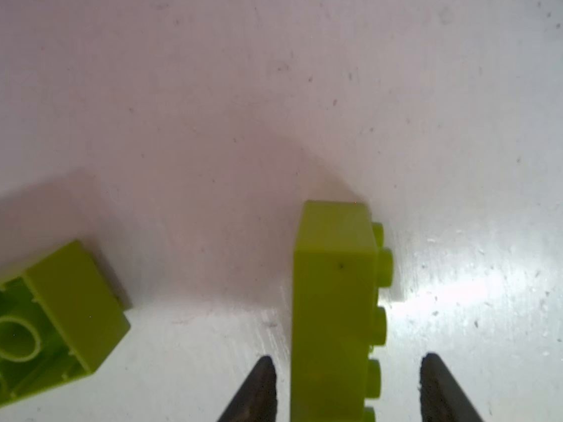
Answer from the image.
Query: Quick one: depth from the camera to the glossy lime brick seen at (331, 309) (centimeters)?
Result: Approximately 7.9 cm.
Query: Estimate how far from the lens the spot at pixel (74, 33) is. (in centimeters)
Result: Approximately 9.8 cm.
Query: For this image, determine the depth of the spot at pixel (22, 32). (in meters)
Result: Approximately 0.100 m.
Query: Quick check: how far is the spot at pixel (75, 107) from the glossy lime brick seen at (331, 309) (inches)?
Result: Approximately 3.5 in.
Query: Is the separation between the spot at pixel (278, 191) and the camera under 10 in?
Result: Yep.
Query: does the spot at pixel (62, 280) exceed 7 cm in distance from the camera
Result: Yep.
